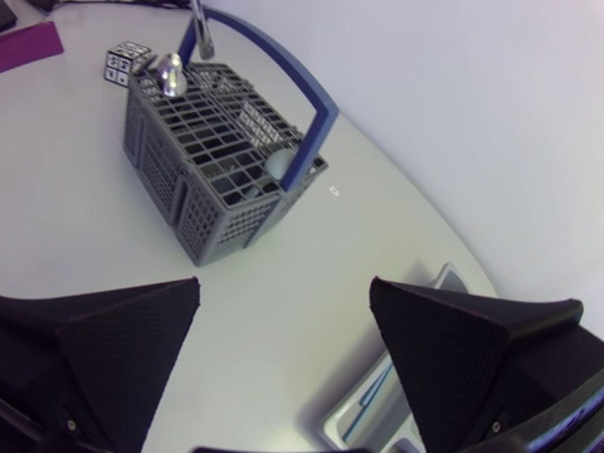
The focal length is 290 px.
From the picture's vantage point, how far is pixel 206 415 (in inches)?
8.63

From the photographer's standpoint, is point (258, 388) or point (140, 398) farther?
point (258, 388)

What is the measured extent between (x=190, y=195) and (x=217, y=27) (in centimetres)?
75.2

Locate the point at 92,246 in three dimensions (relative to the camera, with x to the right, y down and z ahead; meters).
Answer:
(-0.223, 0.024, 0.247)

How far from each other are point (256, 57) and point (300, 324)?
67.6cm

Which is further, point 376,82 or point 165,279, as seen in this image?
point 376,82

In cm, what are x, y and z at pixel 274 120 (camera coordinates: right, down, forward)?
(-3.2, -12.7, 32.4)

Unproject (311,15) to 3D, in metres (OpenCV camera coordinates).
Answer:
(0.032, -0.554, 0.607)

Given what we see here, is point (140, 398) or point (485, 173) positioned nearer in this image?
point (140, 398)

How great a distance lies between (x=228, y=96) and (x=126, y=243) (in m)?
0.202

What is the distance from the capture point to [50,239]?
0.220 metres

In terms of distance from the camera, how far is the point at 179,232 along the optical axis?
291 millimetres

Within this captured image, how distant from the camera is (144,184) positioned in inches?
12.25

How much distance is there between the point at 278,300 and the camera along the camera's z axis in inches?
13.00

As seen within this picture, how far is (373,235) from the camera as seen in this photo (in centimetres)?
48.0

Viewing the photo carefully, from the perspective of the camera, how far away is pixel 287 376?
0.281m

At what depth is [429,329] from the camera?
6.8 centimetres

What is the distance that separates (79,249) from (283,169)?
232 mm

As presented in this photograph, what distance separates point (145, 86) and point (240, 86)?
0.125 m

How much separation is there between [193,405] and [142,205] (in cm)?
23.1

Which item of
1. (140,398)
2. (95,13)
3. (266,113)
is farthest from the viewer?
(95,13)

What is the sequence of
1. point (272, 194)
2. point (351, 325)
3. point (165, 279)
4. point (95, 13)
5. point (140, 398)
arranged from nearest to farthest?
point (140, 398) < point (272, 194) < point (165, 279) < point (351, 325) < point (95, 13)

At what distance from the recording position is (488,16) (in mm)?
383
